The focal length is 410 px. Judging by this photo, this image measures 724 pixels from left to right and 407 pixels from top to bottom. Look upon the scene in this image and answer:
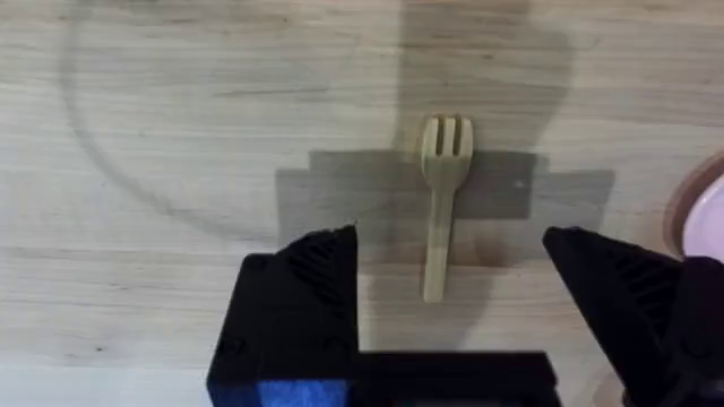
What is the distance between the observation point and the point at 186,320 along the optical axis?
25.6cm

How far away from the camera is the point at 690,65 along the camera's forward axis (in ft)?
0.649

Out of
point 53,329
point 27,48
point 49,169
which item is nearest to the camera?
point 27,48

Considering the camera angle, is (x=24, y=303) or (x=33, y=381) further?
(x=33, y=381)

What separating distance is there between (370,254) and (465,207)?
0.197 feet

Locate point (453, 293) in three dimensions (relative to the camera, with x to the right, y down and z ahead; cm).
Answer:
(5.8, 5.3, 25.3)

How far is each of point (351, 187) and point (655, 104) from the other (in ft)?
0.519

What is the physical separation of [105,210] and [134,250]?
27mm

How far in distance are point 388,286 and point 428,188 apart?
6.7 cm

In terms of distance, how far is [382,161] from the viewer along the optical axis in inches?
8.44

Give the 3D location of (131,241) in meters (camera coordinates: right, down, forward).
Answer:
(-0.127, 0.019, 0.230)

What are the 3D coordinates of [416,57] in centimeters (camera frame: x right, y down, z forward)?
(2.7, -7.0, 19.3)

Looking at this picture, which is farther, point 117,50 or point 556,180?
point 556,180

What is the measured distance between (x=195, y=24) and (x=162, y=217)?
0.102 meters

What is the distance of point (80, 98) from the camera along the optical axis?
0.196 meters

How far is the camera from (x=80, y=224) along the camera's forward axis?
0.225m

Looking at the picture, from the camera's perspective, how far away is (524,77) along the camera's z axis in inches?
7.80

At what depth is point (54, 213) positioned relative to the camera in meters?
0.222

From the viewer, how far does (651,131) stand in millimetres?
212

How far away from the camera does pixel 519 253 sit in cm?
24.2

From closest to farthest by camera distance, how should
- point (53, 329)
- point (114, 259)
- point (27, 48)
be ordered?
1. point (27, 48)
2. point (114, 259)
3. point (53, 329)

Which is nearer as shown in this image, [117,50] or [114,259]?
[117,50]

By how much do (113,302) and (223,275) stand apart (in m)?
0.071
